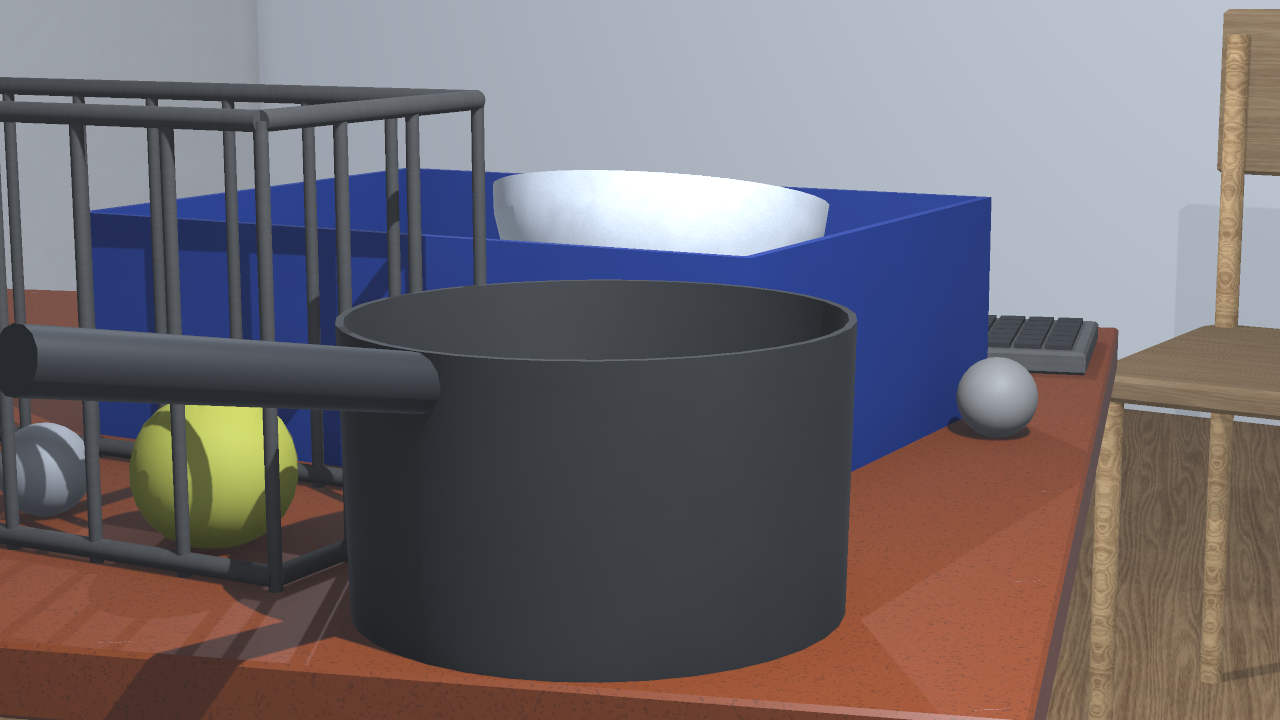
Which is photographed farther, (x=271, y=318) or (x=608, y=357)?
(x=608, y=357)

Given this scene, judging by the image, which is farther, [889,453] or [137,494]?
[889,453]

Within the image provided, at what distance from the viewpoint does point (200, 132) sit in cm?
558.1

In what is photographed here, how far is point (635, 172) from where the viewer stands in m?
1.10

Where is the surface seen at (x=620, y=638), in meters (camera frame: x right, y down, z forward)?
(-0.007, 0.097, 0.768)

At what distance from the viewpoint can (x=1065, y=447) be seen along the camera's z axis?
114.6cm

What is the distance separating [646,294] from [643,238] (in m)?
0.17

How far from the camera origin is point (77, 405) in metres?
1.26

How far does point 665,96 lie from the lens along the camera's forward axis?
5058 millimetres

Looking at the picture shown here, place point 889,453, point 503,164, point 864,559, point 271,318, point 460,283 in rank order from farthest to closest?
1. point 503,164
2. point 889,453
3. point 460,283
4. point 864,559
5. point 271,318

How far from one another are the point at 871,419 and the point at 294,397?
1.495 feet

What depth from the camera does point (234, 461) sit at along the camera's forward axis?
3.018 ft

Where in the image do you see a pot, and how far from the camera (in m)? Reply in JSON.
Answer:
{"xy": [549, 464], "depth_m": 0.756}

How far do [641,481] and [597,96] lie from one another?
445.5cm

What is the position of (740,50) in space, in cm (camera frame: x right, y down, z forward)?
(22.6, -69.5, 493.0)

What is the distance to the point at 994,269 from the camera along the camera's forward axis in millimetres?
4667

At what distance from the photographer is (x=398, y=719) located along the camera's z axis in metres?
0.78

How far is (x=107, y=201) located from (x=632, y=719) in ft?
15.70
